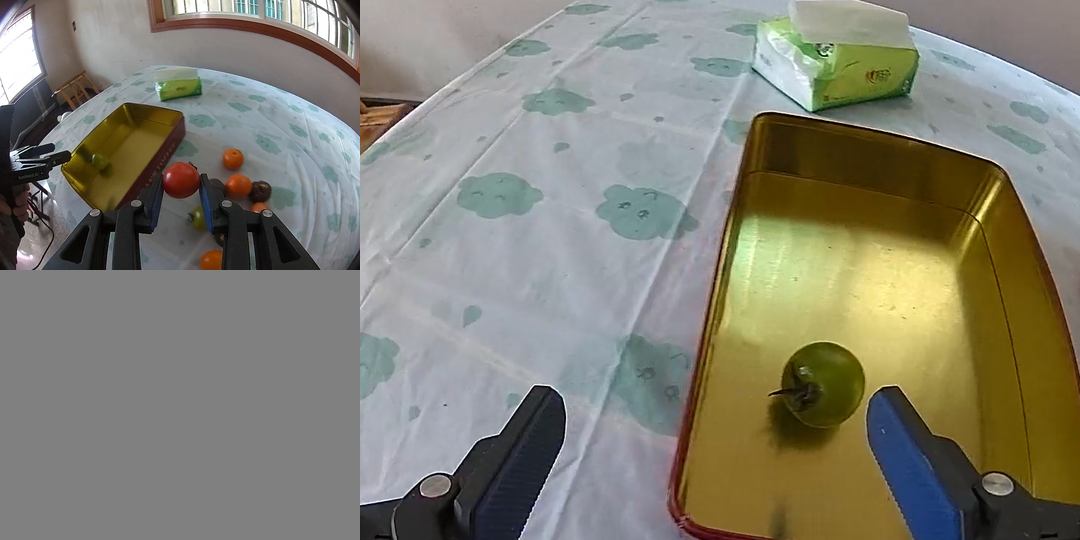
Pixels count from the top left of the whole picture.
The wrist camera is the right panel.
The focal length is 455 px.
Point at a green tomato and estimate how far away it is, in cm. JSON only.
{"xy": [824, 384], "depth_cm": 17.5}
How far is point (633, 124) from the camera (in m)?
0.338
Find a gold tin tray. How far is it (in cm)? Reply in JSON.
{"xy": [1028, 244], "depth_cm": 21.7}
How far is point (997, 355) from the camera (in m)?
0.222
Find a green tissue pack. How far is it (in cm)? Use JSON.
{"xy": [835, 63], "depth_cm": 33.7}
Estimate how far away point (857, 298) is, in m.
0.242
